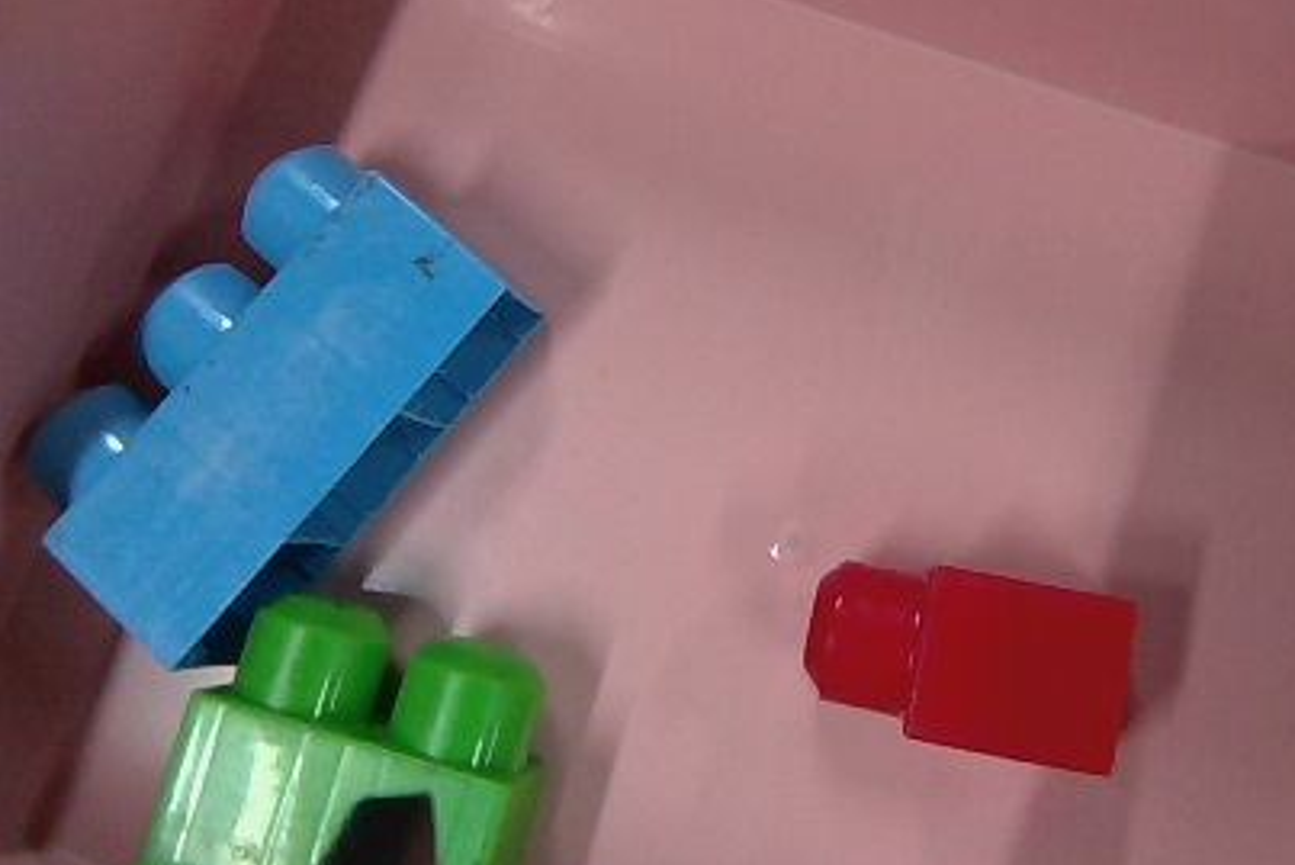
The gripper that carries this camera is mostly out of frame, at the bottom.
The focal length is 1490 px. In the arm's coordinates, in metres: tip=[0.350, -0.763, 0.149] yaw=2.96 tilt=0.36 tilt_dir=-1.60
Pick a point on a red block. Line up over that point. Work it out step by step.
Red block: pixel (1000, 667)
Spot straight below the gripper: (881, 763)
Offset right in the picture ≈ 0.022 m
Offset up in the picture ≈ 0.018 m
Picture right, in the arm's axes = (cos(yaw), sin(yaw)) = (cos(2.96), sin(2.96)) = (-0.984, 0.181)
Picture up, in the arm's axes = (-sin(yaw), cos(yaw)) = (-0.181, -0.984)
Move = offset right * picture right + offset up * picture up = 0.022 * (-0.984, 0.181) + 0.018 * (-0.181, -0.984) = (-0.025, -0.014) m
Target = tip + move = (0.350, -0.763) + (-0.025, -0.014) = (0.325, -0.777) m
Length of the move = sqrt((-0.025)^2 + (-0.014)^2) = 0.029 m
Lined up before the move (within 0.02 m)? 0.029 >= 0.02, so no
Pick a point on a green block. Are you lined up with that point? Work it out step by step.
Green block: pixel (277, 750)
Spot straight below the gripper: (881, 763)
Offset right in the picture ≈ -0.111 m
Offset up in the picture ≈ 0.005 m
Picture right, in the arm's axes = (cos(yaw), sin(yaw)) = (cos(2.96), sin(2.96)) = (-0.984, 0.181)
Picture up, in the arm's axes = (-sin(yaw), cos(yaw)) = (-0.181, -0.984)
Move = offset right * picture right + offset up * picture up = -0.111 * (-0.984, 0.181) + 0.005 * (-0.181, -0.984) = (0.108, -0.025) m
Target = tip + move = (0.350, -0.763) + (0.108, -0.025) = (0.458, -0.788) m
Length of the move = sqrt(0.108^2 + (-0.025)^2) = 0.111 m
Lined up (within 0.02 m)? 0.111 >= 0.02, so no
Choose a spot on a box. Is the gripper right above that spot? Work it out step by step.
Box: pixel (1000, 168)
Spot straight below the gripper: (881, 763)
Offset right in the picture ≈ 0.029 m
Offset up in the picture ≈ 0.121 m
Picture right, in the arm's axes = (cos(yaw), sin(yaw)) = (cos(2.96), sin(2.96)) = (-0.984, 0.181)
Picture up, in the arm's axes = (-sin(yaw), cos(yaw)) = (-0.181, -0.984)
Move = offset right * picture right + offset up * picture up = 0.029 * (-0.984, 0.181) + 0.121 * (-0.181, -0.984) = (-0.050, -0.114) m
Target = tip + move = (0.350, -0.763) + (-0.050, -0.114) = (0.300, -0.877) m
Length of the move = sqrt((-0.050)^2 + (-0.114)^2) = 0.124 m
Lined up (within 0.02 m)? 0.124 >= 0.02, so no
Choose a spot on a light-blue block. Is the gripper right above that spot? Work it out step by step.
Light-blue block: pixel (322, 381)
Spot straight below the gripper: (881, 763)
Offset right in the picture ≈ -0.105 m
Offset up in the picture ≈ 0.072 m
Picture right, in the arm's axes = (cos(yaw), sin(yaw)) = (cos(2.96), sin(2.96)) = (-0.984, 0.181)
Picture up, in the arm's axes = (-sin(yaw), cos(yaw)) = (-0.181, -0.984)
Move = offset right * picture right + offset up * picture up = -0.105 * (-0.984, 0.181) + 0.072 * (-0.181, -0.984) = (0.090, -0.090) m
Target = tip + move = (0.350, -0.763) + (0.090, -0.090) = (0.440, -0.853) m
Length of the move = sqrt(0.090^2 + (-0.090)^2) = 0.127 m
Lined up (within 0.02 m)? 0.127 >= 0.02, so no
